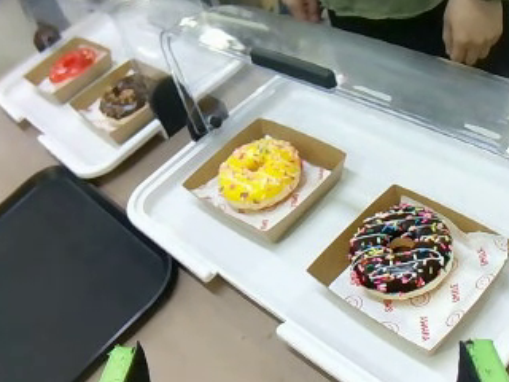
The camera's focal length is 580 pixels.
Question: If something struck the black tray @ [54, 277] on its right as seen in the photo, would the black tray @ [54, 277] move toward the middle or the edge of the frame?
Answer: The edge.

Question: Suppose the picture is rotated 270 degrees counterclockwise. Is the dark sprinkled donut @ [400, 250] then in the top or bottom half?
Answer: Bottom.

